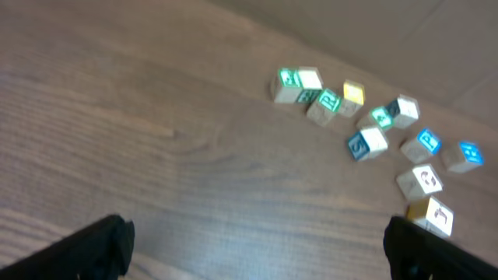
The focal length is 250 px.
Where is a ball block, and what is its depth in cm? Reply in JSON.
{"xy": [429, 214], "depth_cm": 27.6}
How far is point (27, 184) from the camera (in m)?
0.21
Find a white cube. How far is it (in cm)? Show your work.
Location: (419, 182)
Opposite edges: (402, 191), (436, 174)
Span in pixels = √((436 - 402)² + (191 - 174)²) = 38 px
Physical span ≈ 4.5 cm
Depth = focal length · physical span / span in pixels = 250 · 4.5 / 38 = 29.6 cm
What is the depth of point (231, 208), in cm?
24.9
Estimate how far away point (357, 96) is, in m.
0.35
